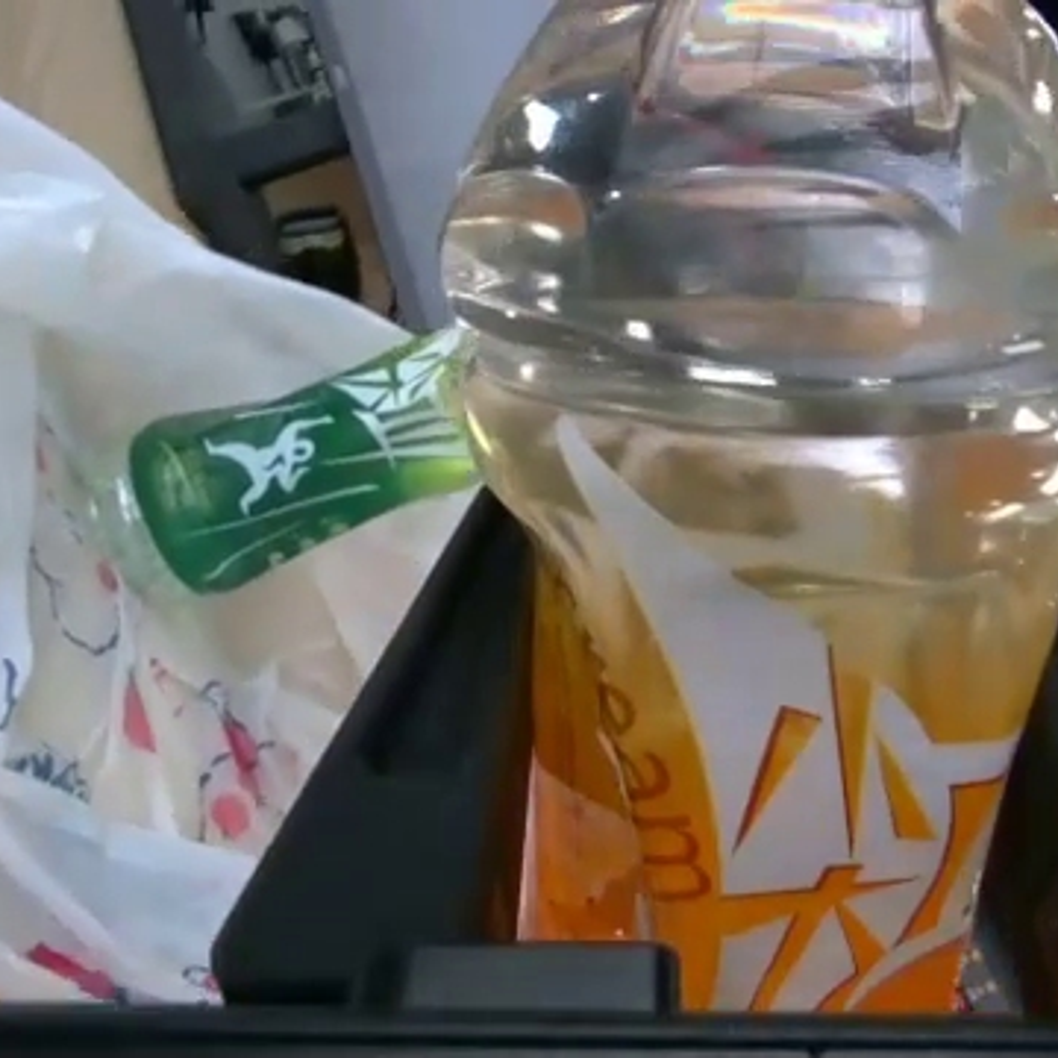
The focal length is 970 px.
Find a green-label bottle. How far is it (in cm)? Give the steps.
Pixel: (283, 480)
Edge pixels: (280, 401), (326, 541)
Size in pixels = sqrt((326 - 280)^2 + (541 - 401)^2) = 147 px
Real size: about 5.6 cm
Depth = focal length * real size / size in pixels = 970 * 5.6 / 147 = 37.0 cm
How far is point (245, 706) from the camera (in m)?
0.406
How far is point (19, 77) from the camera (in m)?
0.444
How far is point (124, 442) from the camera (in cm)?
36.3
